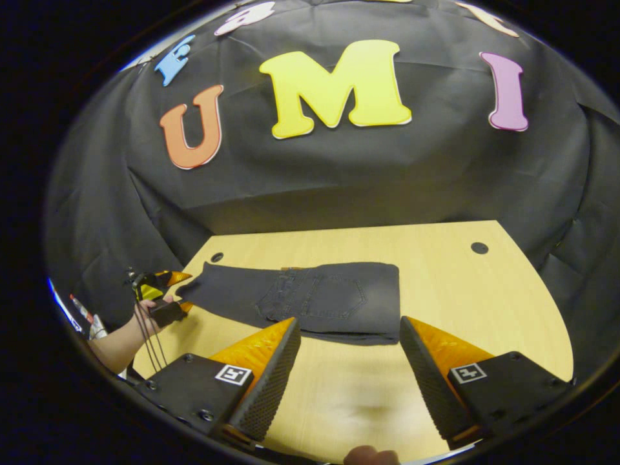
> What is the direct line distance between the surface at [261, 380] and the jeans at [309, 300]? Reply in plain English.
Looks like 40.1 cm.
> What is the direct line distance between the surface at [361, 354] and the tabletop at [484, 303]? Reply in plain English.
Looks like 30.0 cm.
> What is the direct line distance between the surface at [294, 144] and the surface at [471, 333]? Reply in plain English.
Looks like 72.5 cm.
